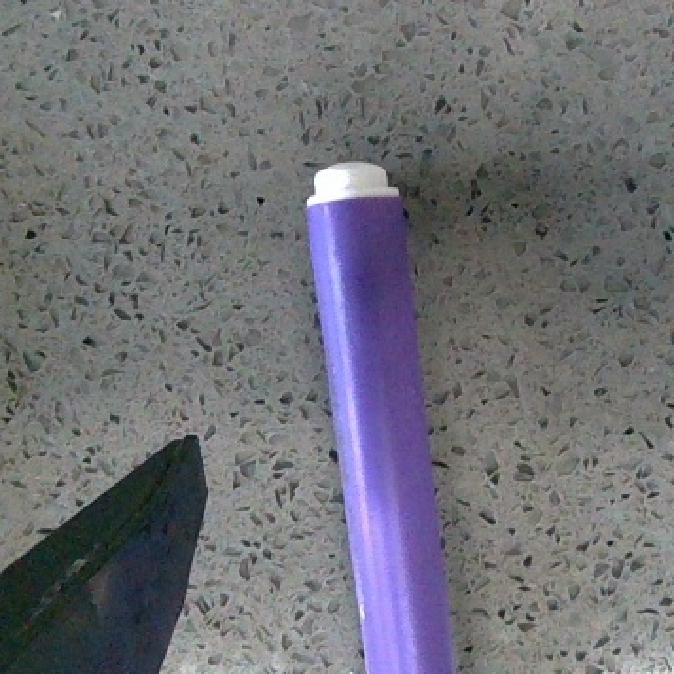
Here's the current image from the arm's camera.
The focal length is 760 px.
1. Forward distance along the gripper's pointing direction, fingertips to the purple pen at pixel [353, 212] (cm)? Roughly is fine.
3 cm
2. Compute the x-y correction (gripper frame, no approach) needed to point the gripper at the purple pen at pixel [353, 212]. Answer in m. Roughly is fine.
0.02 m to the left, 0.02 m up
